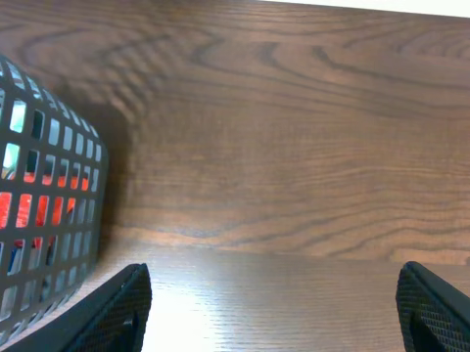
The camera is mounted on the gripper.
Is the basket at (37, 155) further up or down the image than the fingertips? up
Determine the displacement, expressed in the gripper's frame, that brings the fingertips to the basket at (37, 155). left 19.7 cm, down 2.2 cm, forward 16.7 cm
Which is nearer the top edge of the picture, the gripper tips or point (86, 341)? the gripper tips
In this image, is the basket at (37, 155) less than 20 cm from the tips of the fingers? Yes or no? no
